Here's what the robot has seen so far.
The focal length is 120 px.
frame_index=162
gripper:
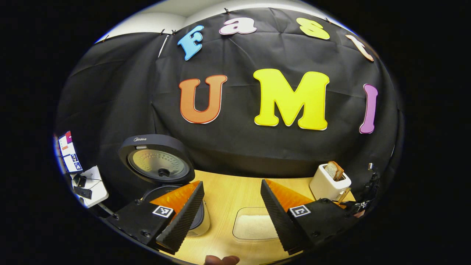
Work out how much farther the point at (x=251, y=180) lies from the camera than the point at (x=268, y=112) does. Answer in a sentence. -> My estimate is 11.6 centimetres.
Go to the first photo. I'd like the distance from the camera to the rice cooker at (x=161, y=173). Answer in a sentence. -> I'd estimate 28.7 centimetres.
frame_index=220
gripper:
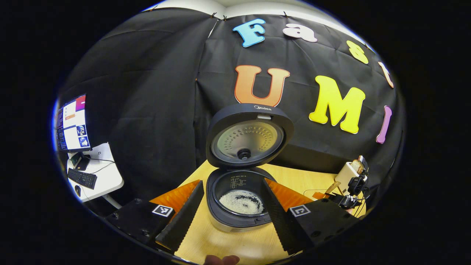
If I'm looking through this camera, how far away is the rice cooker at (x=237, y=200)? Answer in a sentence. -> Its depth is about 31.9 centimetres.
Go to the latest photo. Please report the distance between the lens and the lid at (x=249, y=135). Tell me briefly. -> Depth: 26.8 centimetres.
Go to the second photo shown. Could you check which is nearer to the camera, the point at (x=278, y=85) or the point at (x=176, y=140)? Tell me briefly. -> Should be the point at (x=278, y=85).
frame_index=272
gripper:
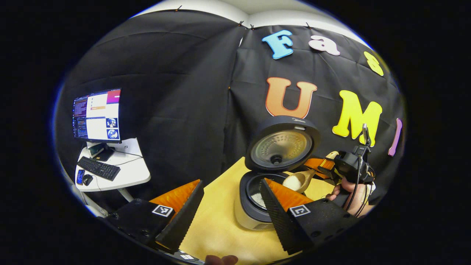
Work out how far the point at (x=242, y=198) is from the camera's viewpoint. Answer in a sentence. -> It's about 26.0 centimetres away.
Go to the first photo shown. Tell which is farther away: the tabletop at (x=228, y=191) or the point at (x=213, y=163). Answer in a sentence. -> The point at (x=213, y=163), it's more distant.
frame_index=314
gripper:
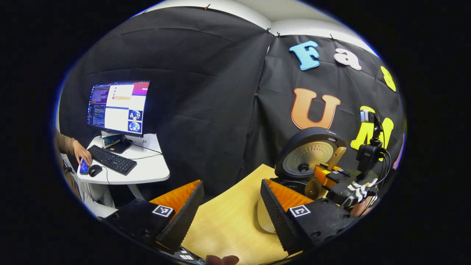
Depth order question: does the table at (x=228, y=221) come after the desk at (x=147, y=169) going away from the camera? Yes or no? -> No
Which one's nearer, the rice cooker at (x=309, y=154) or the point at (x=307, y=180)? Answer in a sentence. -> It looks like the rice cooker at (x=309, y=154) is nearer.
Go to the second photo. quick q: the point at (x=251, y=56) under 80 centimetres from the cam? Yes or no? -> Yes
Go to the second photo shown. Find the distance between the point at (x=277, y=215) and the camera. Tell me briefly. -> 7.5 centimetres from the camera.
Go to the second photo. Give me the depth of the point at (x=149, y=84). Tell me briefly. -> Around 48.6 centimetres.
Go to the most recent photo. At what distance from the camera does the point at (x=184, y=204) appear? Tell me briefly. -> About 8.1 centimetres.
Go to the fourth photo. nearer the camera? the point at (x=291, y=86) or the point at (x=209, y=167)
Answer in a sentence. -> The point at (x=291, y=86) is nearer.
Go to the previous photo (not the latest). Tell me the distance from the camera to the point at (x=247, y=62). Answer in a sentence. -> The depth is 68.9 centimetres.
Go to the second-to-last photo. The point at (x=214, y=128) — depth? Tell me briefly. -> Approximately 81.2 centimetres.
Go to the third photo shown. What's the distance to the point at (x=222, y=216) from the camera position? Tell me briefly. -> Depth: 29.2 centimetres.
